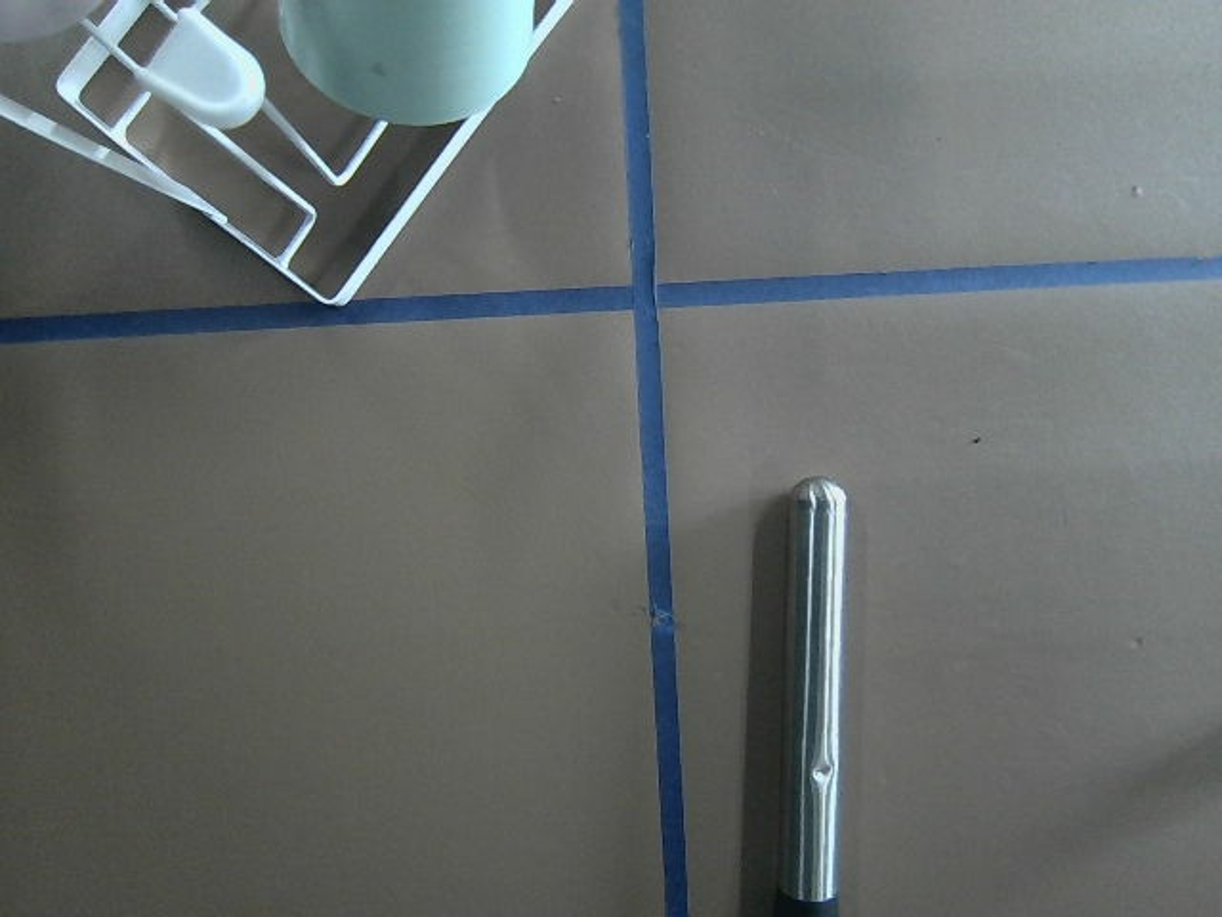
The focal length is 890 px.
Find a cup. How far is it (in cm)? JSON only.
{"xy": [405, 62], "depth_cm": 24.1}
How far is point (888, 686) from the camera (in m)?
0.379
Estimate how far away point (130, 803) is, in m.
0.366
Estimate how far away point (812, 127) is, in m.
0.356
